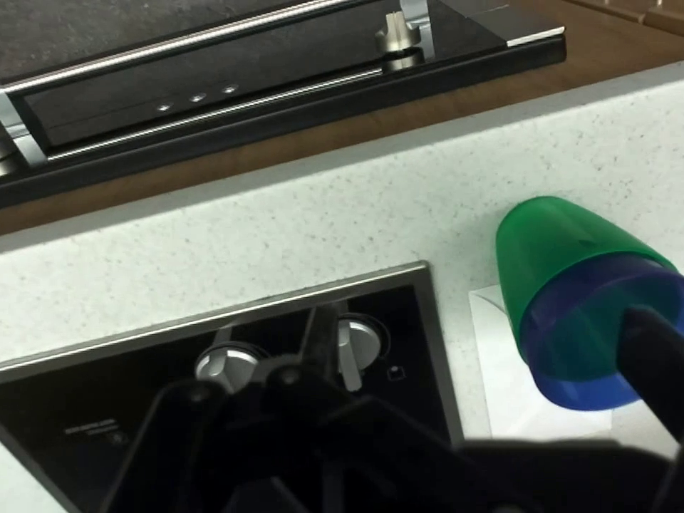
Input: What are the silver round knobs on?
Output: The black cooktop panel
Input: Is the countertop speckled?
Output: Yes, the pale countertop has small specks.
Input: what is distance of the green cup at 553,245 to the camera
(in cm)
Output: 22.9 centimeters
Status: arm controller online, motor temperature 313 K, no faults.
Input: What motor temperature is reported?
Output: The reported motor temperature is 313 K.
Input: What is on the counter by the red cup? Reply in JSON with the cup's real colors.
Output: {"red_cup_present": false, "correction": "The cups are green and blue, not red", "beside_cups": "black cooktop panel with silver knobs"}
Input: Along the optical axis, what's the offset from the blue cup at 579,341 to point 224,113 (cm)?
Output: 19.6 centimeters
